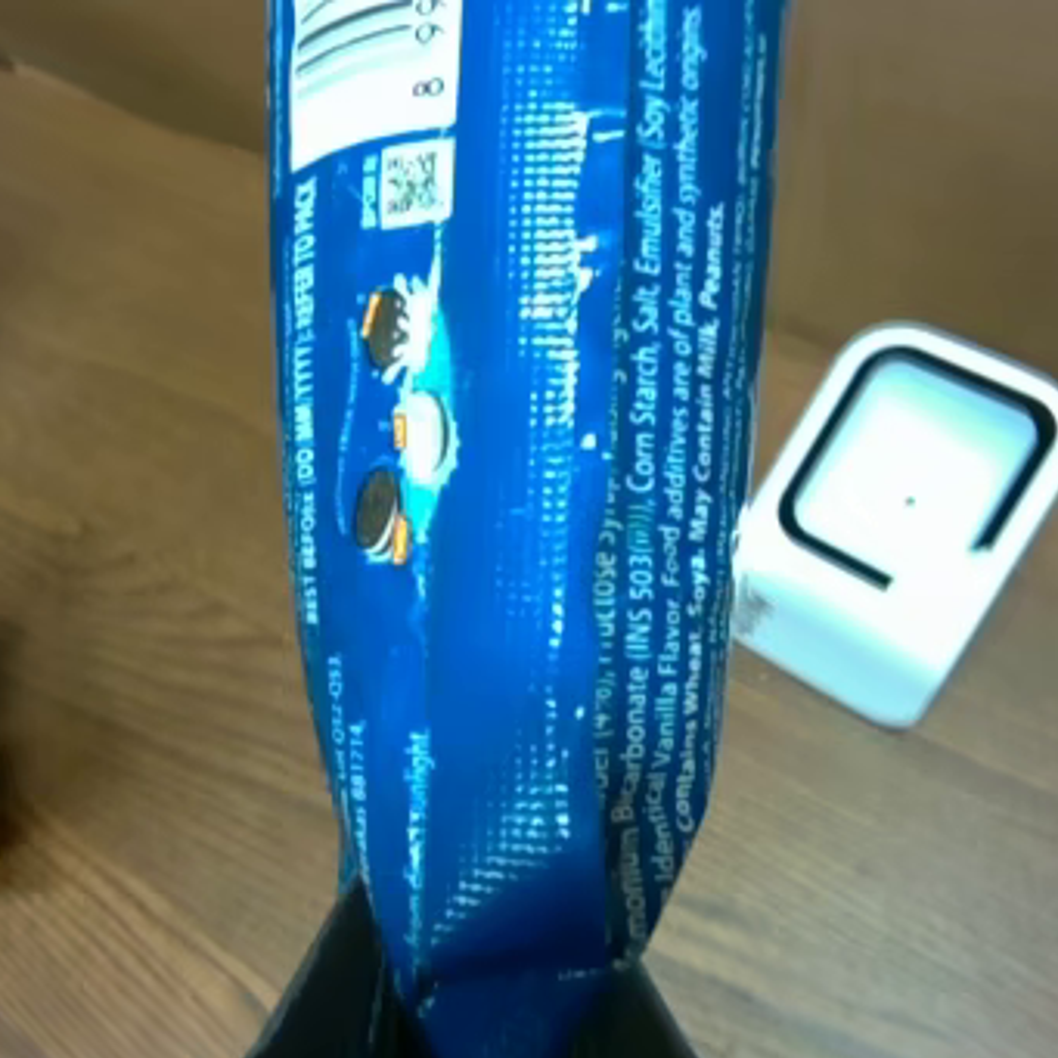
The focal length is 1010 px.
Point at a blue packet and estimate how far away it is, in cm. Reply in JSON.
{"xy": [513, 404], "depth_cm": 6.5}
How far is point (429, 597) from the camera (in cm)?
6.7
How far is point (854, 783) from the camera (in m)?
0.390
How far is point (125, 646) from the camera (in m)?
0.484
